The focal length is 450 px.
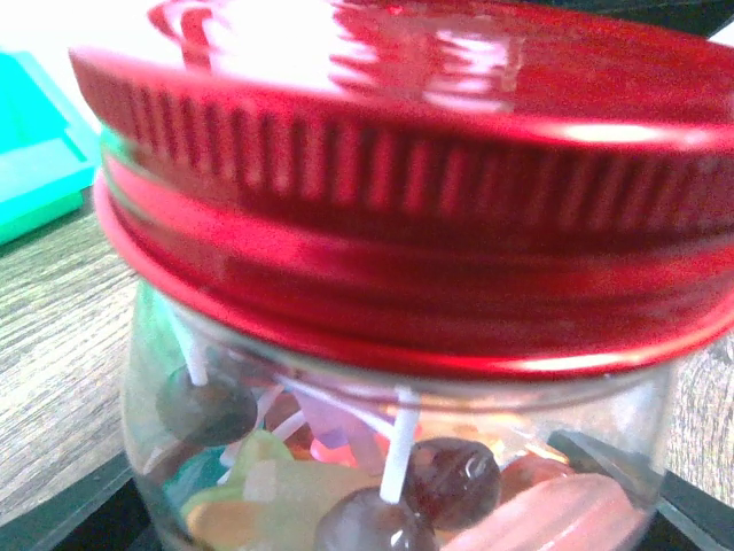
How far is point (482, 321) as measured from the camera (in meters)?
0.124

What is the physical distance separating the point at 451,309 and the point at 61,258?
202 mm

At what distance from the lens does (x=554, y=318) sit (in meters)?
0.126

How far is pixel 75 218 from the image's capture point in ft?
0.821

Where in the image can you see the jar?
(377, 458)

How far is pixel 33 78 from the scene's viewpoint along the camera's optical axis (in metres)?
0.220

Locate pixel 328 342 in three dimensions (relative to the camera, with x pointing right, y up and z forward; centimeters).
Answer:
(-1.2, -1.8, 12.5)

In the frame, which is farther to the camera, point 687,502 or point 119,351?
point 119,351

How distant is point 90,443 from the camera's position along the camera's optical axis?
0.145 metres

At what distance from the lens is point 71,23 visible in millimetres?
349

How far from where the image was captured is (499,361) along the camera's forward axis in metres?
0.124

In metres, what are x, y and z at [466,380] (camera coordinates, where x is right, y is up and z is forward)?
(0.026, -0.028, 0.123)

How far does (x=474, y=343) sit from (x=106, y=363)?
0.140 metres

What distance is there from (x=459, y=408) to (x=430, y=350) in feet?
0.057

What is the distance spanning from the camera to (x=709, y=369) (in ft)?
0.640

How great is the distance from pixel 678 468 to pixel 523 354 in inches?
3.31

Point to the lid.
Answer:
(403,172)

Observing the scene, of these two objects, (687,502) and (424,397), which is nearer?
(687,502)

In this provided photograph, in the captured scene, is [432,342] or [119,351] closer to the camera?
[432,342]
